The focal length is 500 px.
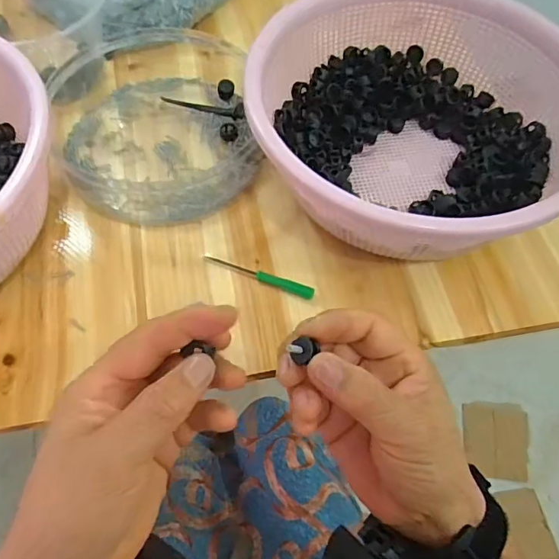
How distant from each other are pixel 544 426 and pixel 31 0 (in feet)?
4.24

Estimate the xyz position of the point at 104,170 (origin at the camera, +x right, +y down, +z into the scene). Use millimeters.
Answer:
(-164, -102, 473)

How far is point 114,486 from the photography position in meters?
0.21

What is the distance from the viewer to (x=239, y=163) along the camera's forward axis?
0.47m

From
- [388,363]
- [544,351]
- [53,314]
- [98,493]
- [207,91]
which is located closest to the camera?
[98,493]

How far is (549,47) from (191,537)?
23.12 inches

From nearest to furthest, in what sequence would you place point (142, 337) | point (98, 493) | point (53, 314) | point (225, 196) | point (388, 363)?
1. point (98, 493)
2. point (142, 337)
3. point (388, 363)
4. point (53, 314)
5. point (225, 196)

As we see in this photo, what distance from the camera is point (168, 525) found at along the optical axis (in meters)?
0.55

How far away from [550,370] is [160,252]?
3.809 feet

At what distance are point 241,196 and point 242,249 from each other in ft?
0.19

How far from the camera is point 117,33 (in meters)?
0.54

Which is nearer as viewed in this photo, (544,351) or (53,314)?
(53,314)

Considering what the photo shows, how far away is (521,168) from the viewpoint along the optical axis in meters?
0.43

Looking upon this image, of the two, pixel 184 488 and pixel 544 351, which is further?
pixel 544 351

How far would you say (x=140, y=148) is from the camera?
486mm

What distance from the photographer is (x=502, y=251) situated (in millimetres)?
439

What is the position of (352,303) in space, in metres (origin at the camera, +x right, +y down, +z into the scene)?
(0.061, 0.021, 0.415)

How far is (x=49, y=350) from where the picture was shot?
0.39 m

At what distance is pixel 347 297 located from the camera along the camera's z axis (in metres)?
0.42

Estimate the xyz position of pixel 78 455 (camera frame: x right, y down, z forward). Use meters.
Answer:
(-0.086, 0.076, 0.212)

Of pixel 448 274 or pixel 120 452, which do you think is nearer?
pixel 120 452

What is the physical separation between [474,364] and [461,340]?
0.96 m

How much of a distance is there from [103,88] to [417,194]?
1.130ft
